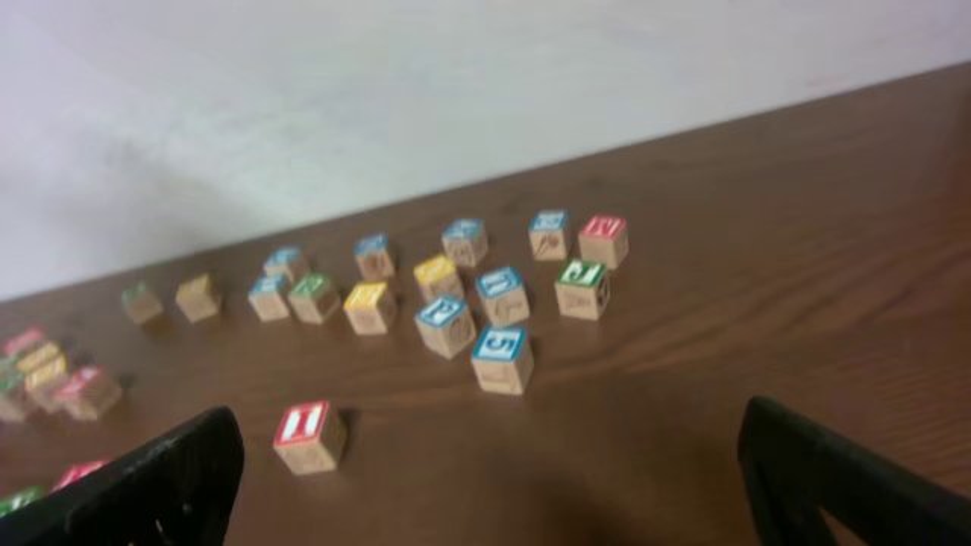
<question>What depth would a depth sensor at the camera report for the block at (311,433)? Tell me briefly.</question>
<answer>Measured from the camera, the block at (311,433) is 29.2cm away.</answer>
<question>How far forward until the jaws are level with the red-rimmed cube at (88,393)? Use a full sentence.</question>
<answer>Only counting the approach direction, the red-rimmed cube at (88,393) is forward of the fingertip plane by 24.4cm.</answer>
<question>Do I correct left or right to get aligned with the red-rimmed cube at (88,393)? Use a full sentence.</question>
<answer>To line up with the red-rimmed cube at (88,393), the gripper must shift left.</answer>
<question>Should the jaws be shifted right to match up with the block at (311,433)? Answer yes or no.</question>
<answer>no</answer>
